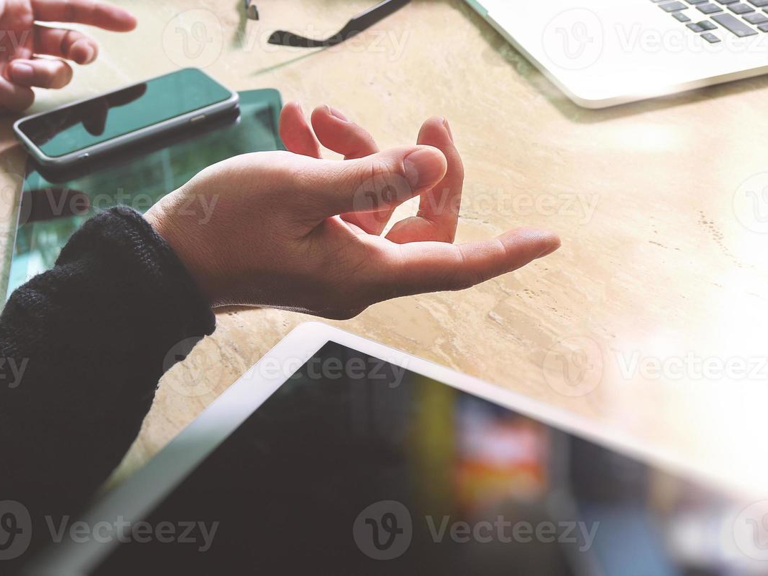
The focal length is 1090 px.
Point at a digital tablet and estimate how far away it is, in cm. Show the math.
Position in the image: (130, 179)
Edge pixels: (15, 241), (280, 106)
Size in the image = sqrt((280 - 15)^2 + (241 - 106)^2) = 297 px
Actual size: about 18.1 cm
Depth = focal length * actual size / size in the image = 1090 * 18.1 / 297 = 66.4 cm
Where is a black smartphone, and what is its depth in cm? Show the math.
Position in the image: (124, 119)
Edge pixels: (23, 144), (233, 91)
Size in the image = sqrt((233 - 23)^2 + (144 - 91)^2) = 217 px
Actual size: about 13.9 cm
Depth = focal length * actual size / size in the image = 1090 * 13.9 / 217 = 69.8 cm
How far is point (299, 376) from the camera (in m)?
0.53
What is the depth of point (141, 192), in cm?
65.1
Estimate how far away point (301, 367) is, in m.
0.54
